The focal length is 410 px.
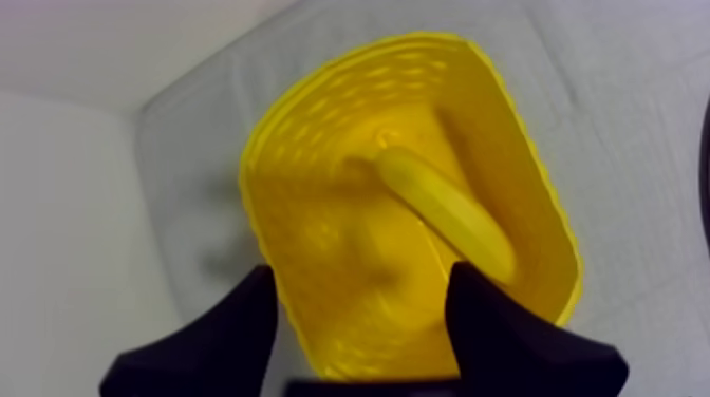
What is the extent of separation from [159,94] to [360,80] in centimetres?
29.3

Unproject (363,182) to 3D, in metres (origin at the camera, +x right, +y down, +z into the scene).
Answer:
(0.008, -0.017, 0.369)

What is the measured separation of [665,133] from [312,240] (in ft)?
1.10

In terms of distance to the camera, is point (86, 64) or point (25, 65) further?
point (86, 64)

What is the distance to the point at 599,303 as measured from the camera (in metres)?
0.31

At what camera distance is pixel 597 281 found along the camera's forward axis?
31.2 cm

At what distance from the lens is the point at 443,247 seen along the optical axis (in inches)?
13.49

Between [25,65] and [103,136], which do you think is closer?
[25,65]

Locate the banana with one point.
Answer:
[449, 211]

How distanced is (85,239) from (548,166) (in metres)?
0.47

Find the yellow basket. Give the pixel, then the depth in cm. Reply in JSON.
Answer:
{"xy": [316, 180], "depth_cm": 36.2}

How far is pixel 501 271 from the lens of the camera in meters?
0.26

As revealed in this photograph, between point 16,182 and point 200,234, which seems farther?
point 200,234

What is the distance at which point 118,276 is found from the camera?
39.3 centimetres

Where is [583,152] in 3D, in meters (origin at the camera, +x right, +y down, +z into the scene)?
(0.201, -0.043, 0.317)

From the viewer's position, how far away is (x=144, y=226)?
0.45 metres

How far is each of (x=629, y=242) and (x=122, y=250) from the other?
1.707ft

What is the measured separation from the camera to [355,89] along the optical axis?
0.31 m

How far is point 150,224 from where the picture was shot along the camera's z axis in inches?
17.90
